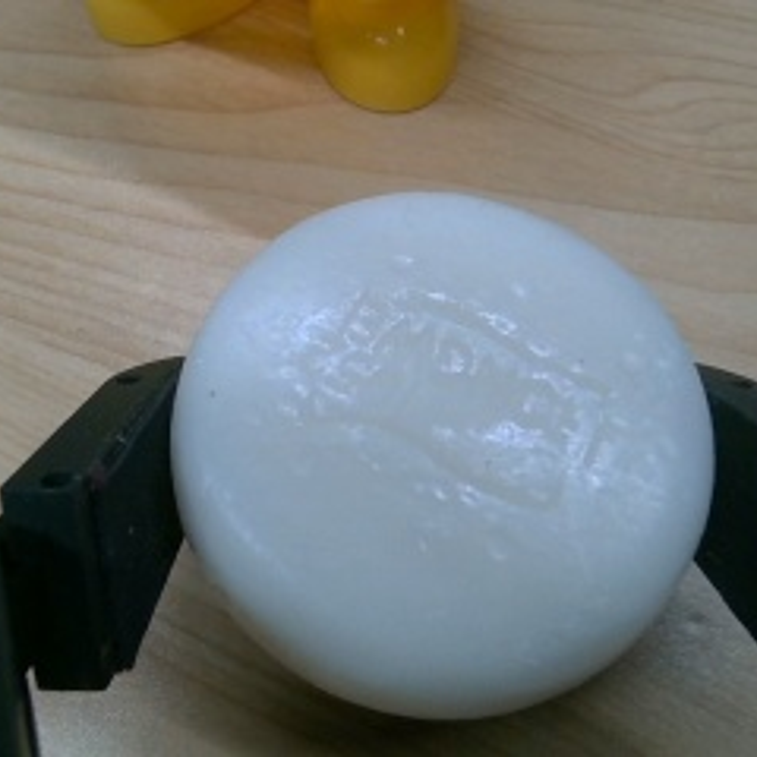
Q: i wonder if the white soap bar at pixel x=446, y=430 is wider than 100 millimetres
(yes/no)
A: no
